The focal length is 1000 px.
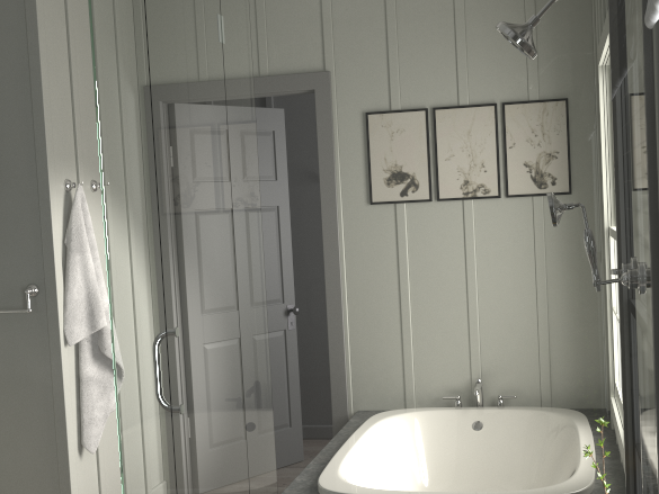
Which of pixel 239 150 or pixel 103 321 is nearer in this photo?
pixel 239 150

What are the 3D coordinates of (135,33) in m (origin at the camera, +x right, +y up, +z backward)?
(-0.42, 0.47, -2.20)

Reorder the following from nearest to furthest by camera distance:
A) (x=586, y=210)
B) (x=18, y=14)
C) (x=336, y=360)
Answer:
(x=586, y=210), (x=336, y=360), (x=18, y=14)

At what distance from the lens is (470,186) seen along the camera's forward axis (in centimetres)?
205

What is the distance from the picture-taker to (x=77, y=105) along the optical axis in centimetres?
457

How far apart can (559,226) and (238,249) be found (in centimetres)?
69

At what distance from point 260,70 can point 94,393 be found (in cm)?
270

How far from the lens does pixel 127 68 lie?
221cm

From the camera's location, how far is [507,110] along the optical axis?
2029 mm

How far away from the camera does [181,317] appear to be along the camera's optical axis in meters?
2.21

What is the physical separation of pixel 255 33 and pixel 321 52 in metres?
0.15

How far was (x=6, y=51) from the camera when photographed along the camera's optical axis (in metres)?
4.31

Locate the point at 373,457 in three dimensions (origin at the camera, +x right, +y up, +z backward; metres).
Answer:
(0.09, -0.45, -2.13)

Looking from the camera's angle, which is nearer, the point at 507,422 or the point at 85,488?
the point at 507,422

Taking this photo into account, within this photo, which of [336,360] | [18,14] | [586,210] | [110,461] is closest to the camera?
[586,210]

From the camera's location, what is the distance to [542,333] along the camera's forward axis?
204 centimetres

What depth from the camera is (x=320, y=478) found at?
2.16 m

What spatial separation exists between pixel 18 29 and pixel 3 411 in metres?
1.66

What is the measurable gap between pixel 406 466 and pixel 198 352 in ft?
1.70

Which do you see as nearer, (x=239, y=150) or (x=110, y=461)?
(x=239, y=150)

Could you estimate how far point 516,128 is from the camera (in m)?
2.03

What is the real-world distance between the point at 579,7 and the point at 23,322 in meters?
3.11

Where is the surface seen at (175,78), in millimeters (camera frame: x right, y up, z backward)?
(-336, 368, -2186)
